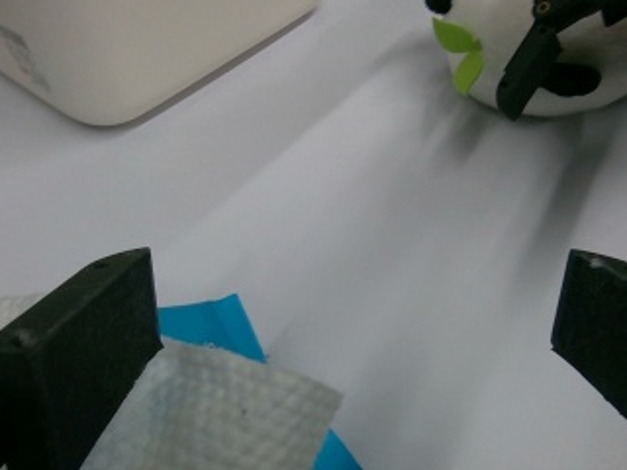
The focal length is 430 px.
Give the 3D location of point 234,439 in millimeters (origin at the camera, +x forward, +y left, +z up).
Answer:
(91, 17, -44)

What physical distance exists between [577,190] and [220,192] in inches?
8.71

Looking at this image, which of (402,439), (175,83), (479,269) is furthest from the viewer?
(175,83)

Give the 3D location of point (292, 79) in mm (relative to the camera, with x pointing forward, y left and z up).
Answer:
(315, 15, 116)

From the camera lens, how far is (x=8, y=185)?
0.241 m

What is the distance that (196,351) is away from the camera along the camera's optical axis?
0.292 ft

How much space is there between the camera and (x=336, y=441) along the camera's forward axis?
142 millimetres

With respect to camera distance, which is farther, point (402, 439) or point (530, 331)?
point (530, 331)

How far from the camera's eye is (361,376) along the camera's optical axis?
0.191 m

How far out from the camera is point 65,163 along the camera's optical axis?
0.831ft

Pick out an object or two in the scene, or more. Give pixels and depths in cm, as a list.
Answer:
- white textured sheet [226,412]: 9.4 cm
- pack [214,324]: 15.9 cm

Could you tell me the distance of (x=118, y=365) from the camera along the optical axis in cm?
7.7

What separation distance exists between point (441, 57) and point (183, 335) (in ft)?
1.012

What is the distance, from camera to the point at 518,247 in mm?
238

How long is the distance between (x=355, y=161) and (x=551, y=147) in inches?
5.43

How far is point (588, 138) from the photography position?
0.296m

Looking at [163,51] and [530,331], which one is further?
[163,51]

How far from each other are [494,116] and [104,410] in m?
0.307
